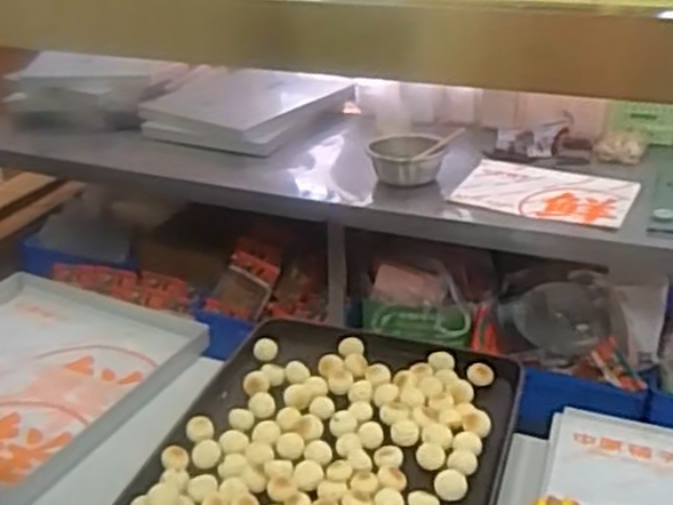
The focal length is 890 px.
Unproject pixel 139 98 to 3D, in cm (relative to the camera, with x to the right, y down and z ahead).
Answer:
(-59.8, -46.7, 263.7)

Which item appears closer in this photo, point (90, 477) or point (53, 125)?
point (90, 477)

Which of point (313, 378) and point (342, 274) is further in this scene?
point (342, 274)

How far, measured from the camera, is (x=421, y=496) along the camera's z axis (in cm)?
104.3

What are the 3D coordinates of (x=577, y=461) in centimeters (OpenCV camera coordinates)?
(28.2, 24.5, 110.0)

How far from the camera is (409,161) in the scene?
2.130m

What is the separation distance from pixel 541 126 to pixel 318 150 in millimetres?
599

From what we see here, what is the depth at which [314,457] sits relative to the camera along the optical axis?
1101 millimetres

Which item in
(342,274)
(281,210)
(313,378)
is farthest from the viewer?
(342,274)

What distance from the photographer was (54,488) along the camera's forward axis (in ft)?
3.477

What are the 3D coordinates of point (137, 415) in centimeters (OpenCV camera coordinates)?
(-26.4, 21.6, 117.0)

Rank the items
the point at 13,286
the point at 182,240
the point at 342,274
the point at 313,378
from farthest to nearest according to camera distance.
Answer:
1. the point at 182,240
2. the point at 342,274
3. the point at 13,286
4. the point at 313,378

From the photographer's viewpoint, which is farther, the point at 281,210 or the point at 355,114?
the point at 355,114

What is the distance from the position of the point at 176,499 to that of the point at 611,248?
4.048ft

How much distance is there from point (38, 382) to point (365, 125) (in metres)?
1.612

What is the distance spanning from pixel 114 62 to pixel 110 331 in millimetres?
1457

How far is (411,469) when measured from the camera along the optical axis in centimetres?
109.7

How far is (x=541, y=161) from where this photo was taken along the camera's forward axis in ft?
7.526

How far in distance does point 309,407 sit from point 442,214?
0.921 metres

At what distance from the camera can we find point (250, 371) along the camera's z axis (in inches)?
49.27

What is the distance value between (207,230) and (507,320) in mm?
924

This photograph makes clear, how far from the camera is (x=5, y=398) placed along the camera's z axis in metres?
1.234

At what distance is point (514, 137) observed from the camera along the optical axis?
2.377 metres
